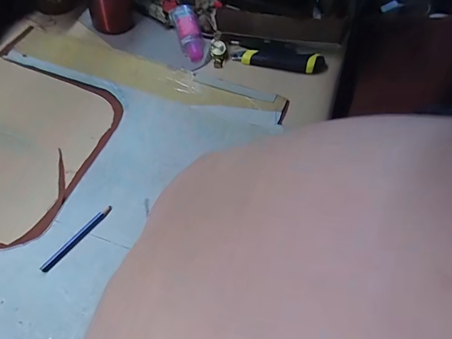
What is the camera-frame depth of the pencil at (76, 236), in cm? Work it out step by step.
Edge pixels: (41, 271), (111, 206)
Real size across the line of sight ≈ 11.2 cm
Apparent size = √((111 − 41)² + (271 − 206)²) = 96 px
Focal length ≈ 360 px
Distance from the camera = focal length × real size / apparent size = 360 × 11.2 / 96 = 42.0 cm
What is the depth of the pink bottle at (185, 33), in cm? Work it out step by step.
Edge pixels: (178, 5), (199, 62)
Real size across the line of sight ≈ 10.5 cm
Apparent size = √((199 − 178)² + (62 − 5)²) = 61 px
Distance from the camera = focal length × real size / apparent size = 360 × 10.5 / 61 = 62.0 cm
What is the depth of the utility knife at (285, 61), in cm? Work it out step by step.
Edge pixels: (230, 57), (327, 65)
Real size across the line of sight ≈ 16.7 cm
Apparent size = √((327 − 230)² + (65 − 57)²) = 97 px
Distance from the camera = focal length × real size / apparent size = 360 × 16.7 / 97 = 62.0 cm
